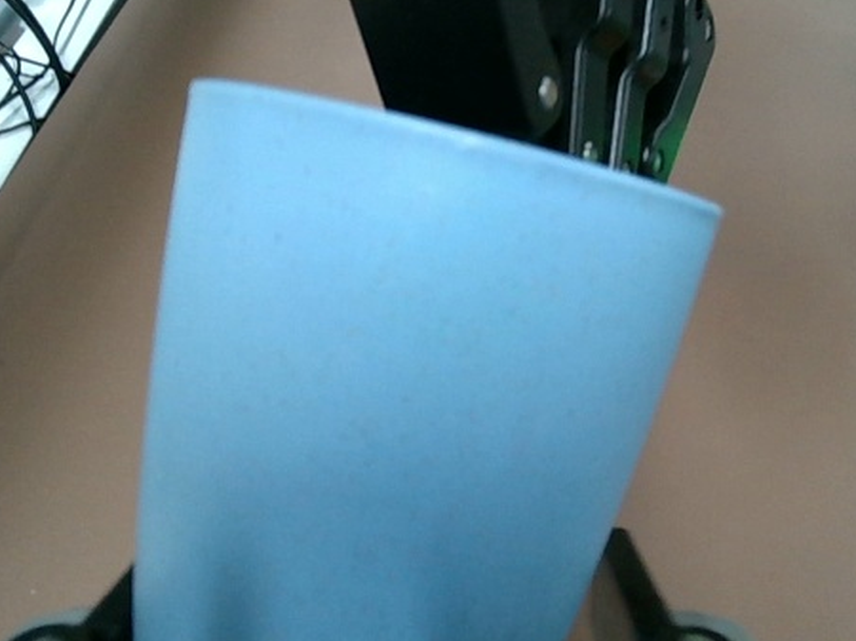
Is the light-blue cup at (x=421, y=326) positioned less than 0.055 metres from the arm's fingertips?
no
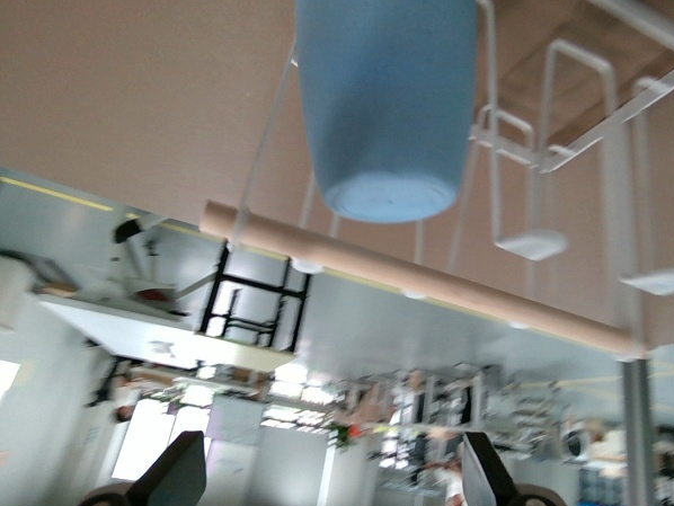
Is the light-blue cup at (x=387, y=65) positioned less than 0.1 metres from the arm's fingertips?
no
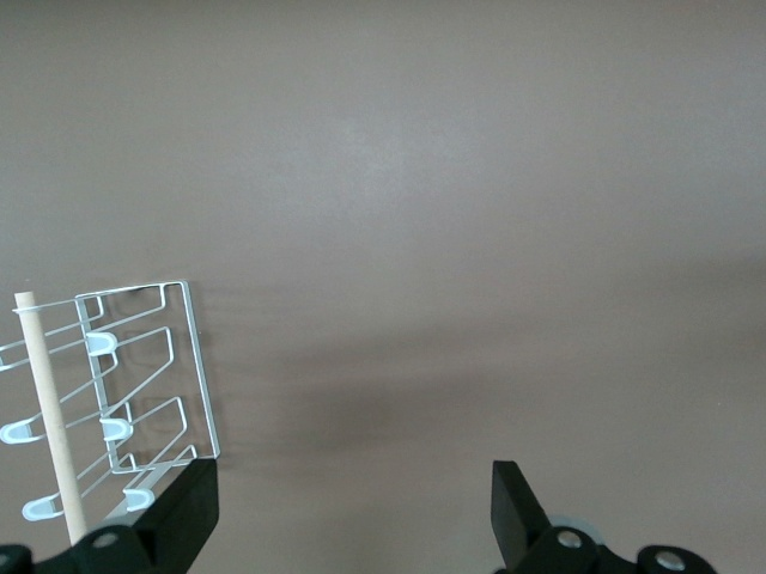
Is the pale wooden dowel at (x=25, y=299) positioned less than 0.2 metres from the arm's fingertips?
no
